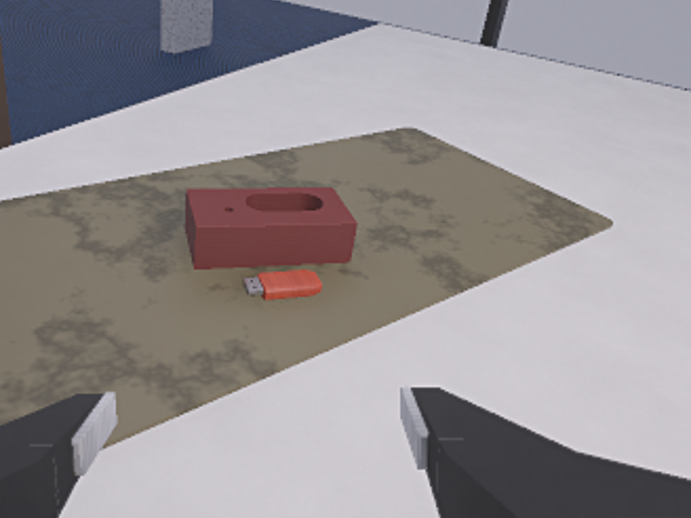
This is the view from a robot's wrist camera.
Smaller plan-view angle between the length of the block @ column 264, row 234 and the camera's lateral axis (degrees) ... 19
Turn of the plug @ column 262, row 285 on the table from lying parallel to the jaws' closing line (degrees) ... 18
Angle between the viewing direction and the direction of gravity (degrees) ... 59
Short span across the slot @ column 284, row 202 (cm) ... 2.6
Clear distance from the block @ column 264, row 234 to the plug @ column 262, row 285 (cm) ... 1.7
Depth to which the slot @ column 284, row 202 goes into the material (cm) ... 1.3
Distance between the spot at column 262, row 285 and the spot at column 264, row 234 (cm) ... 3.6
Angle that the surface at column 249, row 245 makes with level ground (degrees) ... 90
